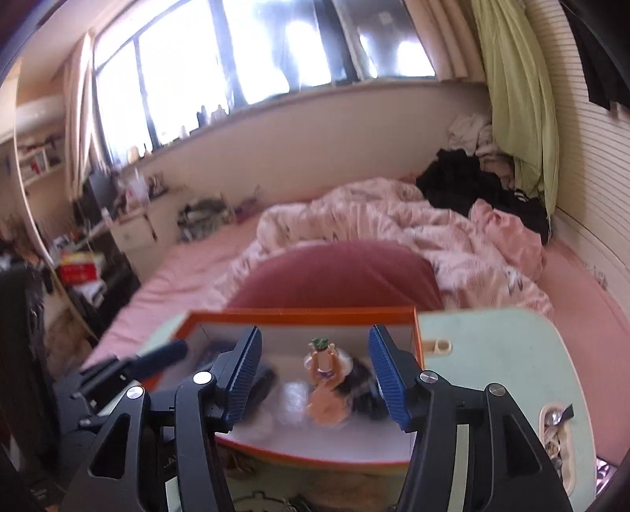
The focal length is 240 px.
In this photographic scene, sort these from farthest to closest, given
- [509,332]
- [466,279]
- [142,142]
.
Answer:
[142,142], [466,279], [509,332]

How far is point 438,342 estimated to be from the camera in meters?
0.236

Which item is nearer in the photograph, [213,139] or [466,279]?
[466,279]

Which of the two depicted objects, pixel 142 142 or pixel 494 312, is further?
pixel 142 142

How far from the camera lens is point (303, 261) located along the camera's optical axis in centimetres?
36.3

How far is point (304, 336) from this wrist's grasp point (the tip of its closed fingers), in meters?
0.118

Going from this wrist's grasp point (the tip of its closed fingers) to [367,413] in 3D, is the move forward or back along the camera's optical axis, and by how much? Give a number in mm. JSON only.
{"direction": "forward", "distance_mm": 56}

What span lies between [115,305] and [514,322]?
5.727 feet

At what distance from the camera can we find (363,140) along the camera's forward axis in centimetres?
109.3

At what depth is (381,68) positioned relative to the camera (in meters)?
0.958

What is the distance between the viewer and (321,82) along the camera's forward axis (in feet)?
3.415

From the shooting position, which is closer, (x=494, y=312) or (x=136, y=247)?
(x=494, y=312)

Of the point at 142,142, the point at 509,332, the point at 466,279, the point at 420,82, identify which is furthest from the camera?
the point at 142,142

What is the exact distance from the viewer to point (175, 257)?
1.120 meters

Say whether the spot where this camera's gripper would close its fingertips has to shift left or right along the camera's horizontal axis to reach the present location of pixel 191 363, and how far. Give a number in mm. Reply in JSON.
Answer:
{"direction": "left", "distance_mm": 143}

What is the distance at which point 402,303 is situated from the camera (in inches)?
11.80

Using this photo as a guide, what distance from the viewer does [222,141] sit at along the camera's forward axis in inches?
46.09

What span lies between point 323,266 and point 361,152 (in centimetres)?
99.6

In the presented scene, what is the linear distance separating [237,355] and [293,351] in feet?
0.577

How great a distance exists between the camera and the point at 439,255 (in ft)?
1.527

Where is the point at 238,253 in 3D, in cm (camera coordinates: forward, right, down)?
(96.1, -31.4, -6.0)

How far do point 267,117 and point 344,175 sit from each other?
20.39 inches

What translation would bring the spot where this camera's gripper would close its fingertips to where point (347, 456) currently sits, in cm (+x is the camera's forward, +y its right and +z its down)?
(2.6, 2.5, 11.9)

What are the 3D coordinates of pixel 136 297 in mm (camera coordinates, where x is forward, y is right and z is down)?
(890, -819, 137)

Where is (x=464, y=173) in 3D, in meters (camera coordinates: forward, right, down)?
(0.877, 0.668, -0.422)

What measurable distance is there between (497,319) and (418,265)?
143mm

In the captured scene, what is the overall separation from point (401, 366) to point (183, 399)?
7.6 cm
